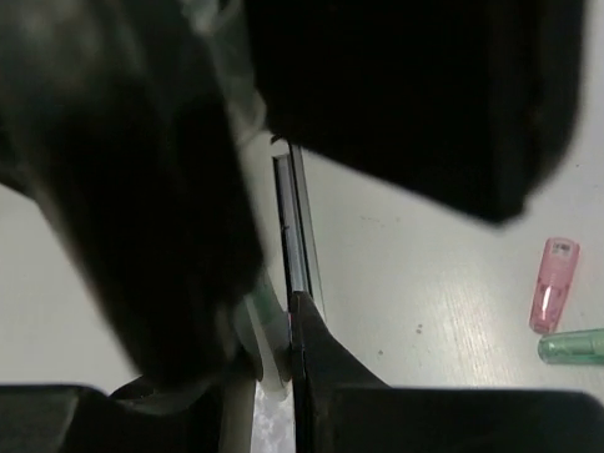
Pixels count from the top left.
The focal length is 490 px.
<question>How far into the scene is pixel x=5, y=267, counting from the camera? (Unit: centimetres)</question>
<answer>63.3 cm.</answer>
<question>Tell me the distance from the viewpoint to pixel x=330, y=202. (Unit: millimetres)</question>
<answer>535 mm.</answer>
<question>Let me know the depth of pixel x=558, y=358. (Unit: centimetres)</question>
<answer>38.2 cm.</answer>
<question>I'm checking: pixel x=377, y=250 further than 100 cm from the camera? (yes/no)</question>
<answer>No.</answer>
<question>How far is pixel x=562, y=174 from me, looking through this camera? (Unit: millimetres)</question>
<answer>469 mm.</answer>
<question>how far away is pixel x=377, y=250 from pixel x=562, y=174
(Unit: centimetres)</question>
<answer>18.9 cm.</answer>
